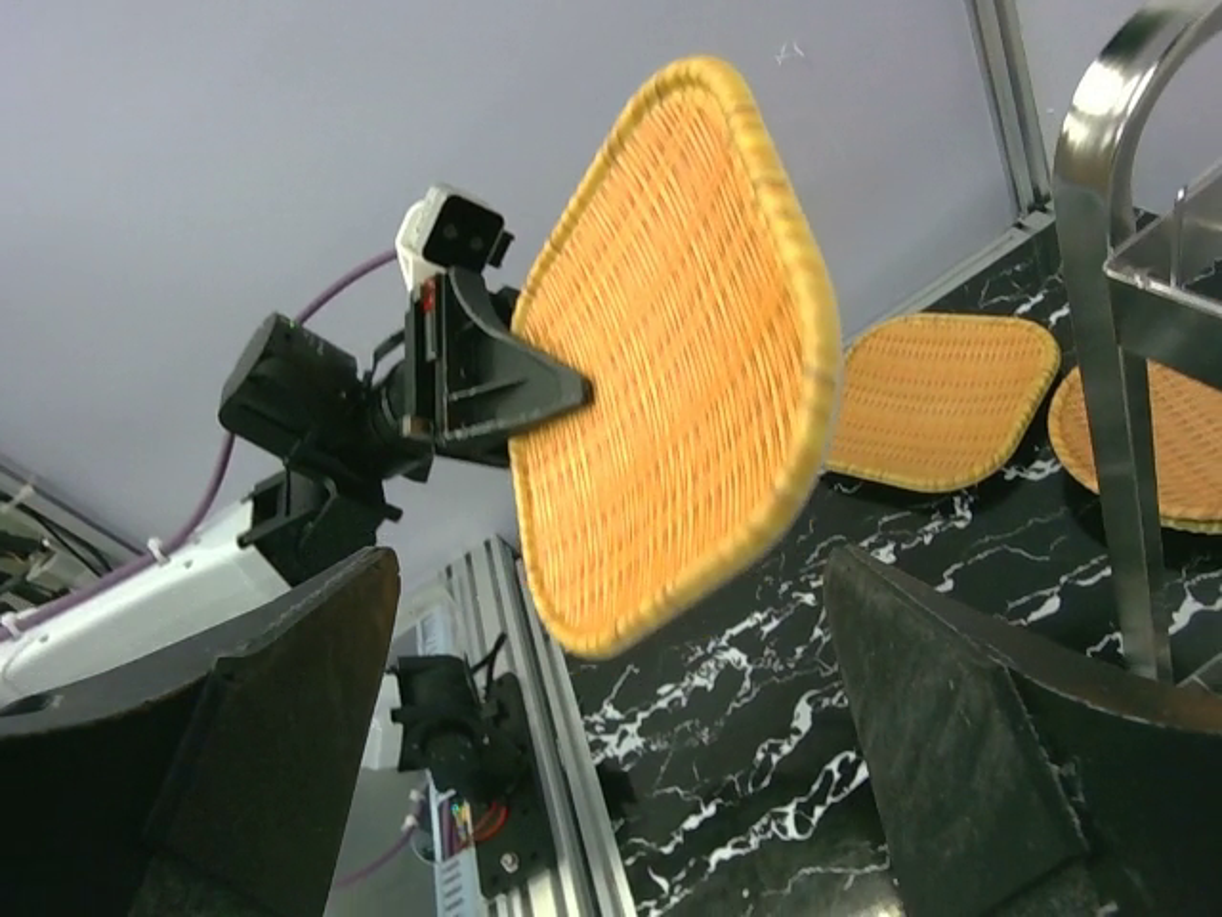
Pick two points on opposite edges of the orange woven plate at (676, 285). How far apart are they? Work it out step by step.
Real size ≈ 19.8 cm
Edge pixels: (671, 617), (680, 61)
Size in the image = √((680 - 671)² + (617 - 61)²) = 556 px
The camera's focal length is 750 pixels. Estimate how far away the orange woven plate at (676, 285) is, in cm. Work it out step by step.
Distance = focal length · real size / size in the image = 750 · 19.8 / 556 = 26.7 cm
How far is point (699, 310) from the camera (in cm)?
26.9
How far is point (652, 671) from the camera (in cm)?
66.5
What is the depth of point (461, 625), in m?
0.839
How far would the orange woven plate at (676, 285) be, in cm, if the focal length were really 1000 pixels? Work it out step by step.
Distance = focal length · real size / size in the image = 1000 · 19.8 / 556 = 35.6 cm
